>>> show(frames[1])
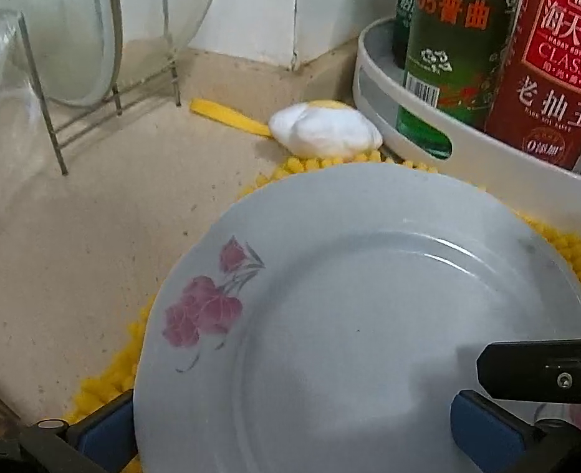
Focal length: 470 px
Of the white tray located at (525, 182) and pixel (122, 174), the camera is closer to the white tray located at (525, 182).
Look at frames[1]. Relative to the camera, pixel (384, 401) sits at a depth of 14.2 cm.
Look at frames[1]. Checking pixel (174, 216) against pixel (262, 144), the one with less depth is pixel (174, 216).
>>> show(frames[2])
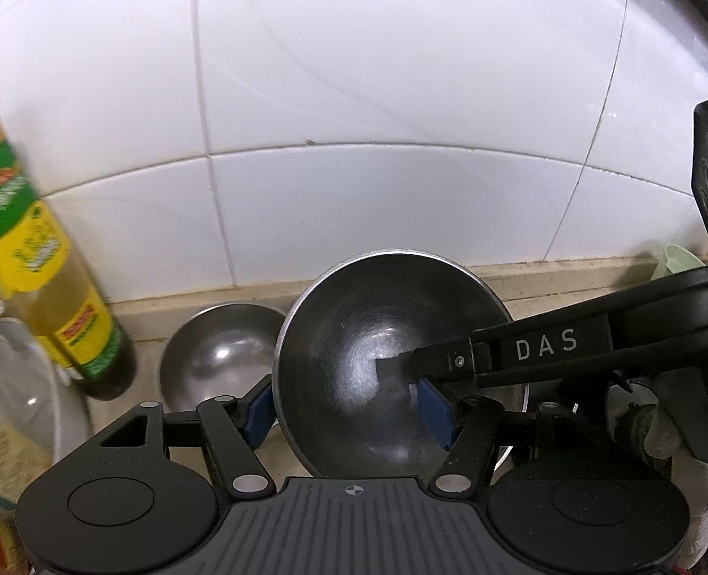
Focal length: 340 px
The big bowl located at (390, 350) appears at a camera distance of 17.6 cm.
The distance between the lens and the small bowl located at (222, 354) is 25.5 cm.
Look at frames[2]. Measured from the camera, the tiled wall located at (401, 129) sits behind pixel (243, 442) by 15.0 cm.
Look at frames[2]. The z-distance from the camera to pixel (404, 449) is 15.3 cm.
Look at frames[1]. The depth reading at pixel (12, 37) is 22.8 cm.
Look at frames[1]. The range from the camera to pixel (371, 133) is 28.6 cm.
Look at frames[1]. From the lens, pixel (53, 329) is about 21.5 cm away.
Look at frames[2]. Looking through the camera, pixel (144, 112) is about 17.4 cm away.
